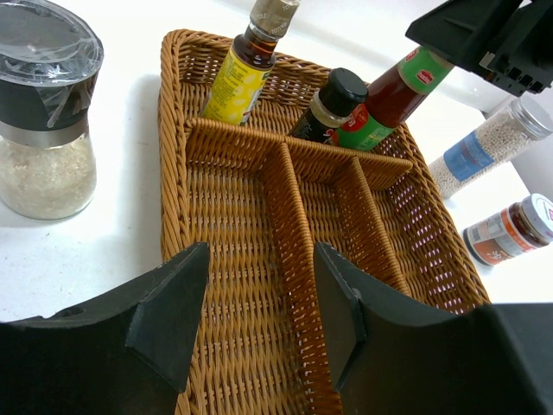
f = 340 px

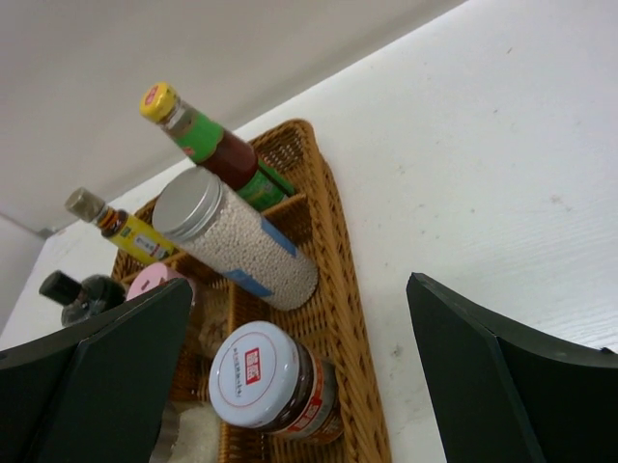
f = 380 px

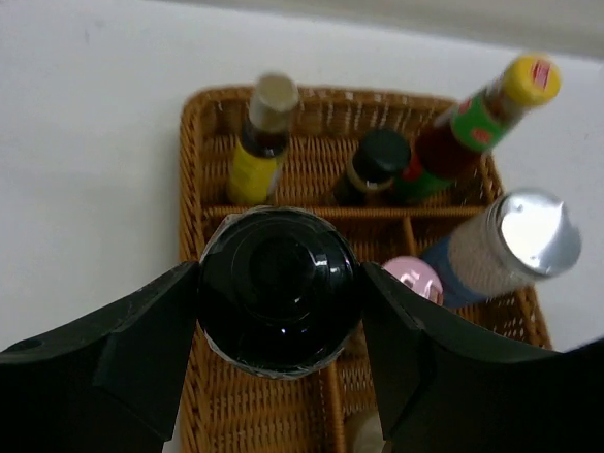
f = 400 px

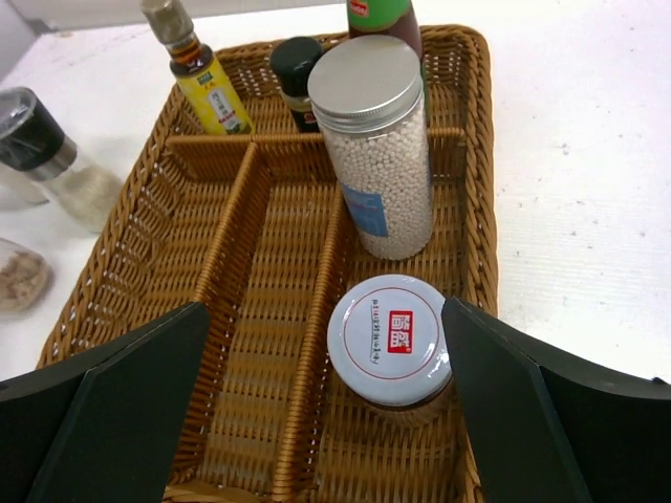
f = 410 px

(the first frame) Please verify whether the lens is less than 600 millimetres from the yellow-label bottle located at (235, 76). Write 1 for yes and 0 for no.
1
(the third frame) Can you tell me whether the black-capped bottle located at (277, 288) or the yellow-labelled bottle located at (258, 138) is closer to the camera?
The black-capped bottle
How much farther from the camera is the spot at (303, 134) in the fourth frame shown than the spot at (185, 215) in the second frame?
74 millimetres
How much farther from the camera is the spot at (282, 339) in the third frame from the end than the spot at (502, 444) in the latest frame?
134 millimetres
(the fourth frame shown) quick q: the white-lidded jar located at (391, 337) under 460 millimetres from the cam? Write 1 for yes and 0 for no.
1
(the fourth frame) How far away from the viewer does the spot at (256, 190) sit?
348 millimetres
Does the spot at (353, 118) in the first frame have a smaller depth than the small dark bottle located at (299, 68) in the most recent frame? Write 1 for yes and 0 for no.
0
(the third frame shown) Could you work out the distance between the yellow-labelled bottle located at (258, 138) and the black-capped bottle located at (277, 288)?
168 millimetres
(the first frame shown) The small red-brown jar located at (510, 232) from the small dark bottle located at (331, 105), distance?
289 millimetres
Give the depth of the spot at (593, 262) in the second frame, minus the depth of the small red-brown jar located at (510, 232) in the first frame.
-151 millimetres
